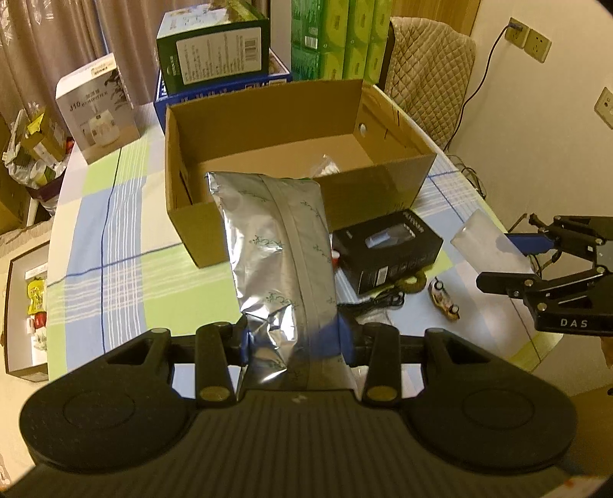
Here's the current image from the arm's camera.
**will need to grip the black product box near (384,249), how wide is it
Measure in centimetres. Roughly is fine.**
9 centimetres.

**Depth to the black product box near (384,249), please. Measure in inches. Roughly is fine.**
13 inches.

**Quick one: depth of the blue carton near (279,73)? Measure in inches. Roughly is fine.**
20 inches.

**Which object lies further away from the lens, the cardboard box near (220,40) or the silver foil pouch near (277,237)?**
The cardboard box.

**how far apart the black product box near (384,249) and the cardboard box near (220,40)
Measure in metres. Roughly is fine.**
0.43 metres.

